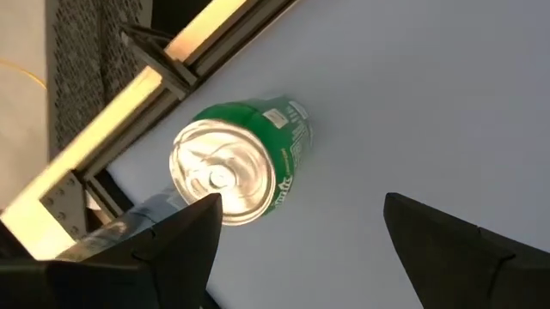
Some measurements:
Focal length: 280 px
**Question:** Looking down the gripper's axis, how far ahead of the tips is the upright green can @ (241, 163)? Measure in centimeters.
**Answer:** 2.0 cm

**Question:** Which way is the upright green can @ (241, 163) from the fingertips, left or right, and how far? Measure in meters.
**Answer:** Left 0.027 m

